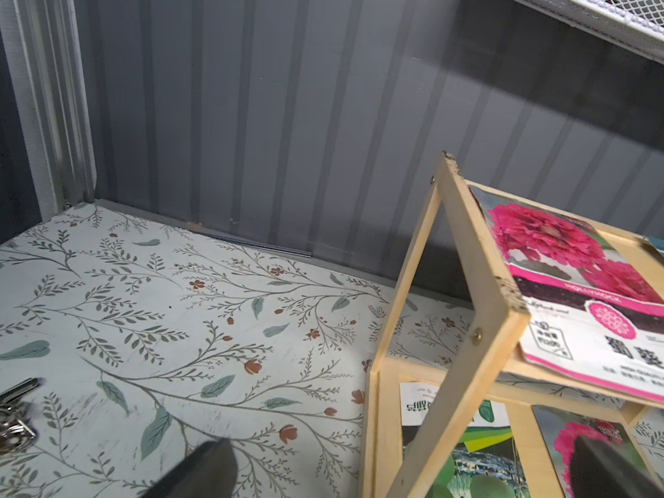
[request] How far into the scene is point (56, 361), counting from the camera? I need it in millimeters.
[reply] 339
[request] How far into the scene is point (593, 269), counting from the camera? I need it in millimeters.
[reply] 188
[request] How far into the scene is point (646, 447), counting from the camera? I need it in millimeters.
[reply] 343
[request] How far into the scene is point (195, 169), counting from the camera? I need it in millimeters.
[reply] 528
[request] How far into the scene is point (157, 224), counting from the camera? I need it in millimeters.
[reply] 516
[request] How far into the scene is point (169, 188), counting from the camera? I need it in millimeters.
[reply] 550
